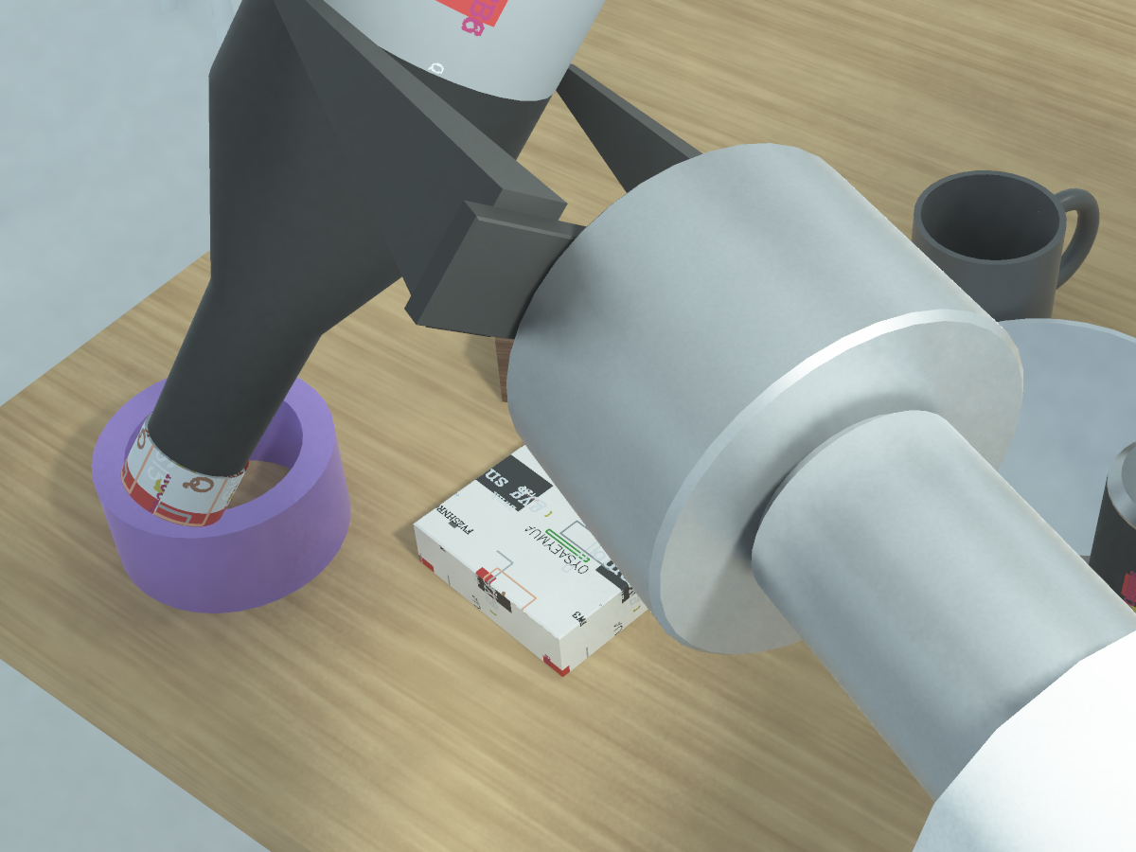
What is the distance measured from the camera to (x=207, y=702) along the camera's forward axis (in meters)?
0.751

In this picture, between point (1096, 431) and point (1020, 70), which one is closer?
point (1096, 431)

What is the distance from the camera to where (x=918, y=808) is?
69.6 cm

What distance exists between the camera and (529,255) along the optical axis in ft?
1.107

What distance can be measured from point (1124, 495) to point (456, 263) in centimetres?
36.2

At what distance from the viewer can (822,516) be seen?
1.027 ft

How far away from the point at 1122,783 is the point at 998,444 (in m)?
0.104

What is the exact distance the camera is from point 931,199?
83.0 cm

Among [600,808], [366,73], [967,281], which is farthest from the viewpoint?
[967,281]

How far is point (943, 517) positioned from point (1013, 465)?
0.524 metres

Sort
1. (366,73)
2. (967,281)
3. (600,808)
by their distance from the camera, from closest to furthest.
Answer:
(366,73)
(600,808)
(967,281)

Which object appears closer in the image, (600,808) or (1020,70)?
(600,808)

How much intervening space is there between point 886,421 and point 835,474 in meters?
0.014

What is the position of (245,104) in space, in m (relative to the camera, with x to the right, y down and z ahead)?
(-0.074, -0.074, 0.428)

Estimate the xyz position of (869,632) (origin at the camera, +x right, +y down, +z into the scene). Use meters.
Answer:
(0.049, 0.034, 0.303)

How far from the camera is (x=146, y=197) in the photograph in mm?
2512

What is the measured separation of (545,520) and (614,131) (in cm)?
34.8

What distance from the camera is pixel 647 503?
0.319 m

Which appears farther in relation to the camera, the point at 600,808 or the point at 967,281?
the point at 967,281

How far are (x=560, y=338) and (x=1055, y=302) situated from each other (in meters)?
0.602

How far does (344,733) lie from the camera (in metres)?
0.736

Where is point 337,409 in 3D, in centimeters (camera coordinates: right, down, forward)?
(-10.8, -0.8, 86.7)

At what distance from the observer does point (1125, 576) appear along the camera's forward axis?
63.4cm
